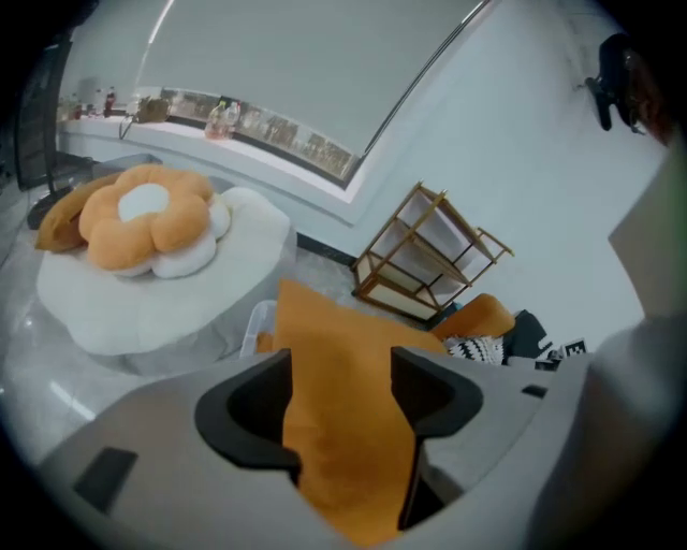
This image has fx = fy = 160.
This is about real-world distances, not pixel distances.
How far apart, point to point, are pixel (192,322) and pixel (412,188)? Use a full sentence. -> The real-world distance between pixel (192,322) and pixel (412,188) is approximately 105.5 centimeters.
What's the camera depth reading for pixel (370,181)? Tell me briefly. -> The distance between the lens and pixel (370,181) is 77.8 centimeters.
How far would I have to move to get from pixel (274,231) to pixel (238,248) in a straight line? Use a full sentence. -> Measured in 3D, the distance from pixel (274,231) to pixel (238,248) is 16.0 centimeters.
